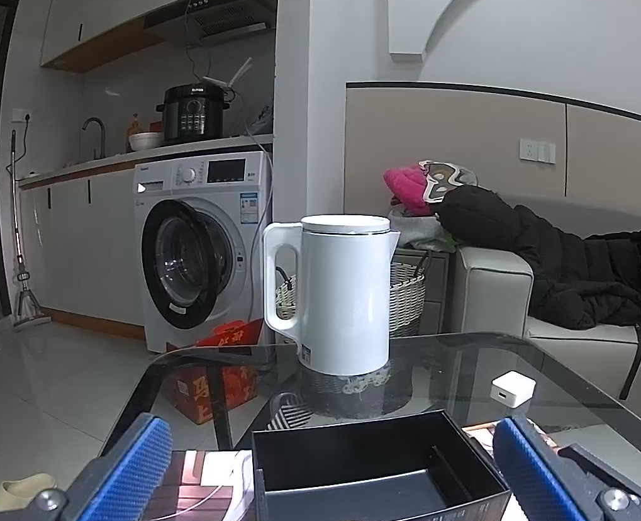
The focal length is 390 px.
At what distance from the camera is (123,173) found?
1568mm

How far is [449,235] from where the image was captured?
131.8 cm

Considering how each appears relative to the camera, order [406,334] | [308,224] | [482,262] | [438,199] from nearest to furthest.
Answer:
[308,224] < [482,262] < [406,334] < [438,199]

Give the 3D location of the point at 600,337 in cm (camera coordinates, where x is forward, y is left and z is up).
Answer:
(87.2, -79.4, -19.6)

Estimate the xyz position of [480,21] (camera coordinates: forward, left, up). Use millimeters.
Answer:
(1485, -742, 1176)

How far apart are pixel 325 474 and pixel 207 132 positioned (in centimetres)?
147.8

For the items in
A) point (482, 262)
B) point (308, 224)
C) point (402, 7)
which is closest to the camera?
point (308, 224)

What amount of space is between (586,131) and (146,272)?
201.2cm

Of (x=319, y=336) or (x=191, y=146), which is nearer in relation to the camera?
(x=319, y=336)

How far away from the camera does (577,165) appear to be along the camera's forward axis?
4.713ft

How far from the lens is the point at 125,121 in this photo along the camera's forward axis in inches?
83.11

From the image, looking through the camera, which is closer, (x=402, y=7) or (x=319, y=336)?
(x=319, y=336)

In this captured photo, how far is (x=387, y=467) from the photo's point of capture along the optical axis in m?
0.315

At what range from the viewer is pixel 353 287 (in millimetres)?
535

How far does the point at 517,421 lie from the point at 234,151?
1409 millimetres

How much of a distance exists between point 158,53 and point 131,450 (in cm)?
251.4

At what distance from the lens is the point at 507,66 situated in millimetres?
1490

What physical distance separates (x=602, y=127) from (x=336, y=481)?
1864 millimetres

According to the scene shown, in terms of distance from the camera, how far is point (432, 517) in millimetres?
196

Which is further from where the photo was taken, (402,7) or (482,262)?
(402,7)

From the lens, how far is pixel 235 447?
381 millimetres

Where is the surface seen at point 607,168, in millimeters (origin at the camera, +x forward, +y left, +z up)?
(1385, -1302, 464)

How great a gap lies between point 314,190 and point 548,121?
3.676ft
